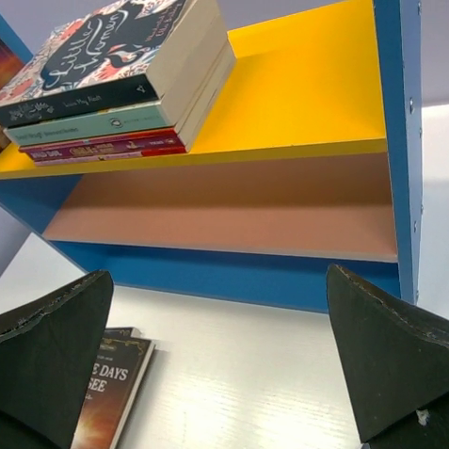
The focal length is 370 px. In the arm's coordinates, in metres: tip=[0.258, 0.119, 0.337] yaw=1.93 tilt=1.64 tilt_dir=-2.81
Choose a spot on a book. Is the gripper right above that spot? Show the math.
Book: at (125, 355)
Going straight down, the gripper lands: below the image
Gap right in the image ≈ -0.262 m
Gap up in the image ≈ 0.135 m
Image right, in the arm's axes = (cos(yaw), sin(yaw)) = (cos(1.93), sin(1.93)) = (-0.352, 0.936)
Image up, in the arm's axes = (-sin(yaw), cos(yaw)) = (-0.936, -0.352)
Move = gap right × image right + gap up × image up = -0.262 × (-0.352, 0.936) + 0.135 × (-0.936, -0.352) = (-0.034, -0.293) m
New position = tip + move = (0.258, 0.119) + (-0.034, -0.293) = (0.224, -0.174) m
Length of the move = √((-0.034)² + (-0.293)²) = 0.295 m
Lined up (within 0.02 m)? 0.295 ≥ 0.02, so no
